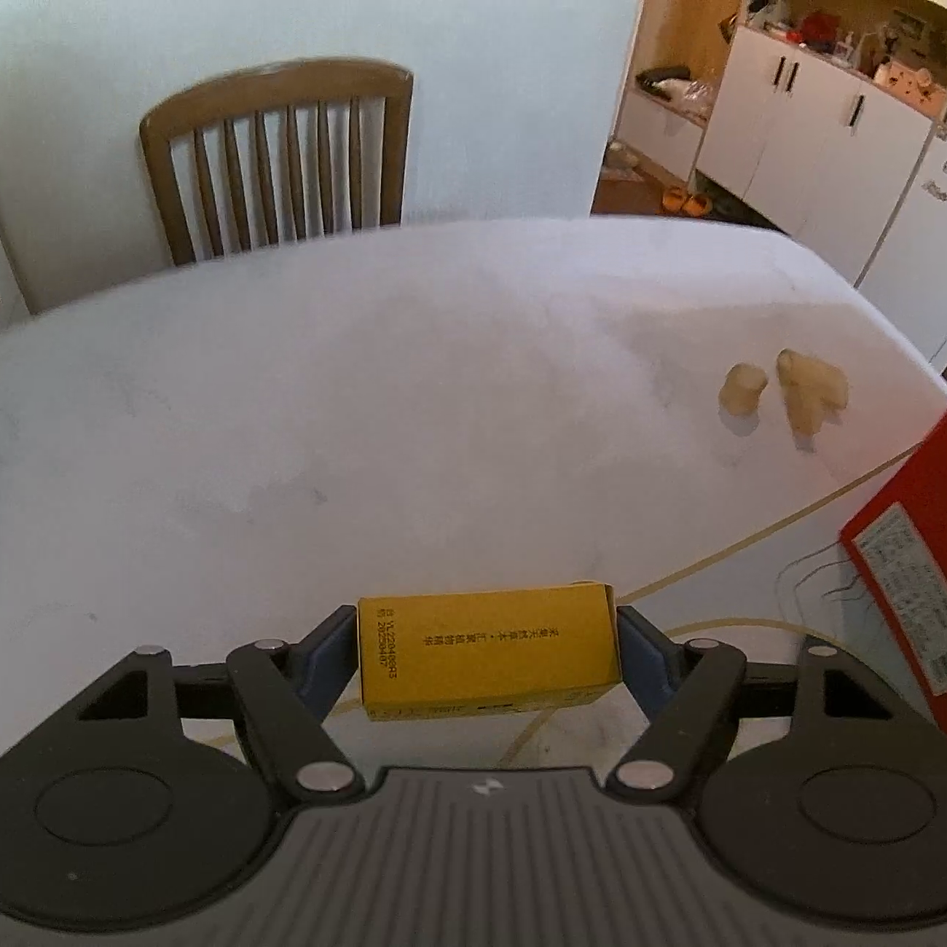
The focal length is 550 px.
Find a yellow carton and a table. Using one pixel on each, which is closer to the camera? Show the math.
Yellow carton: pixel (486, 650), depth ~ 13.1 cm
Table: pixel (346, 407), depth ~ 25.9 cm
Comparison: 13.1 < 25.9
Closer to the camera: yellow carton
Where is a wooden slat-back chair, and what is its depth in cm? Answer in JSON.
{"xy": [282, 160], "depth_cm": 79.2}
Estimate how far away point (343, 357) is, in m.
0.28
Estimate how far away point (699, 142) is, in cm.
203.8
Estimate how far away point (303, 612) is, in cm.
19.8
